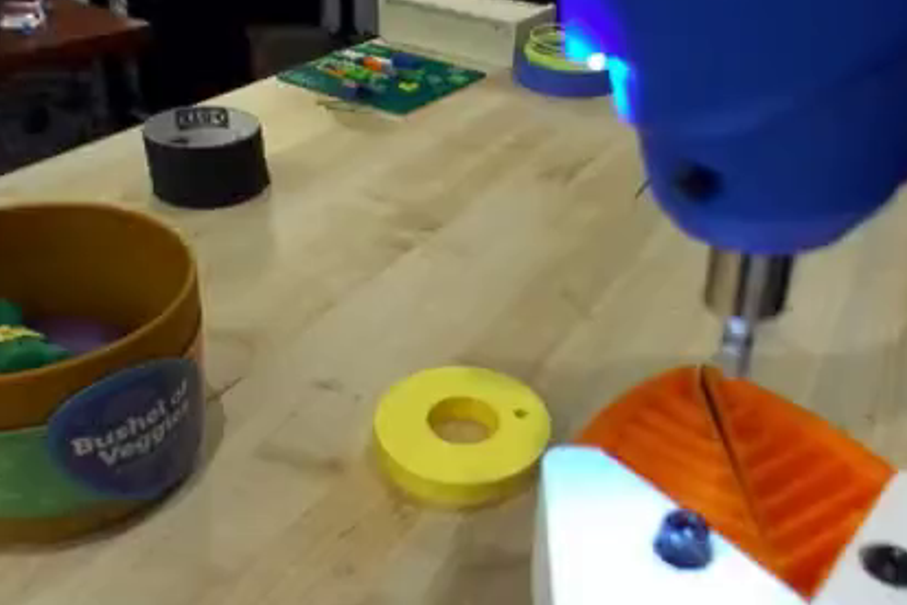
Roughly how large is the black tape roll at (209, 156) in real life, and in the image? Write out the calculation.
True span: about 8.1 cm
Edge pixels: (148, 164), (263, 149)
Span in pixels = sqrt((263 - 148)^2 + (164 - 149)^2) = 116 px
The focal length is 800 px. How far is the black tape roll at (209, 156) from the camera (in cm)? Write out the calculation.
Distance from the camera = focal length * true span / span in pixels = 800 * 8.1 / 116 = 55.9 cm
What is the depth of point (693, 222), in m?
0.098
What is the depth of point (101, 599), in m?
0.319
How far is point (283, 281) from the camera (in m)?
0.519
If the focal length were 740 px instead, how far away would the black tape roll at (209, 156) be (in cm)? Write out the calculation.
Distance from the camera = focal length * true span / span in pixels = 740 * 8.1 / 116 = 51.7 cm
